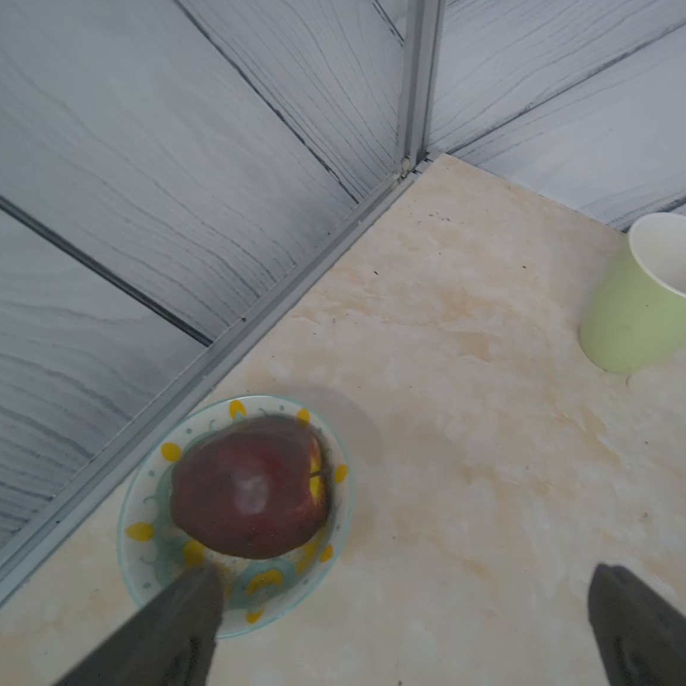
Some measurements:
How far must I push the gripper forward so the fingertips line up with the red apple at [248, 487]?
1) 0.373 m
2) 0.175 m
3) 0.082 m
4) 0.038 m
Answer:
3
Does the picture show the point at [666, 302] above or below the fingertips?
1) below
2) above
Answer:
2
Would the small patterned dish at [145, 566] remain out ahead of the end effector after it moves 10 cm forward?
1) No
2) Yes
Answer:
1
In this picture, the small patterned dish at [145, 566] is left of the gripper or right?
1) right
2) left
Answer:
2
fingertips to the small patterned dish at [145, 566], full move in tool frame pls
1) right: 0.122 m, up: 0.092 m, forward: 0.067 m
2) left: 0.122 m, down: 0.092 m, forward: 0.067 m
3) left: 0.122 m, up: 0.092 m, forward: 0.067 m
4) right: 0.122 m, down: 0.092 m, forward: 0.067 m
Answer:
2
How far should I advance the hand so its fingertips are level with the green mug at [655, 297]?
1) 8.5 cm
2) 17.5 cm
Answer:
2
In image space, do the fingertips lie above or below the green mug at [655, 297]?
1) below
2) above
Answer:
1
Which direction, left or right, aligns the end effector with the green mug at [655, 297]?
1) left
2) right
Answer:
2
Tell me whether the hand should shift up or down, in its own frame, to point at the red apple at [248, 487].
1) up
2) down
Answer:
2
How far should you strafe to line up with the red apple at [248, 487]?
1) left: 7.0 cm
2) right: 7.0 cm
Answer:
1
